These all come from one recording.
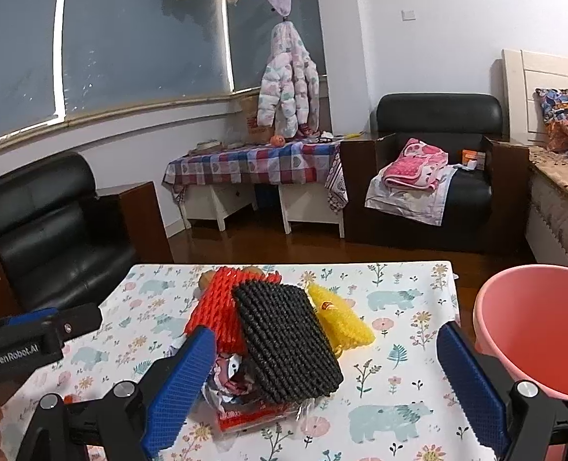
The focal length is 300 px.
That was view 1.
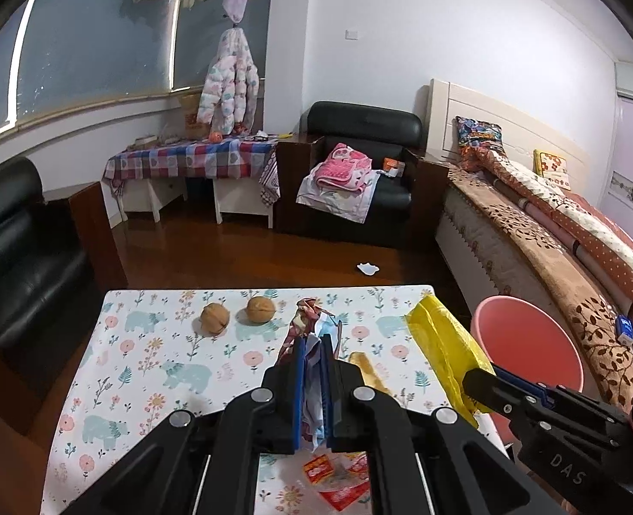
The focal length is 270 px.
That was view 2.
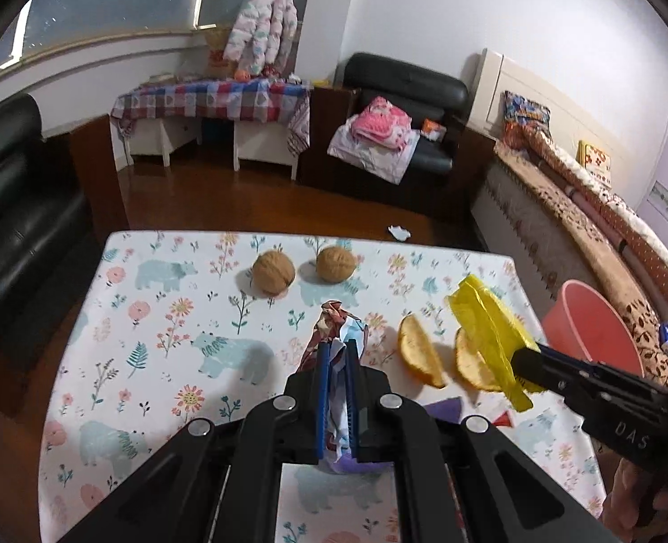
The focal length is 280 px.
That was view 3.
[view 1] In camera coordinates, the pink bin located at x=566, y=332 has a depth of 0.247 m.
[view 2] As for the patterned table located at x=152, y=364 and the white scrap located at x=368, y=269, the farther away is the white scrap.
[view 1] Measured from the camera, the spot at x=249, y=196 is 2.352 m away.
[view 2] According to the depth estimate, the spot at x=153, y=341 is 0.283 m from the camera.
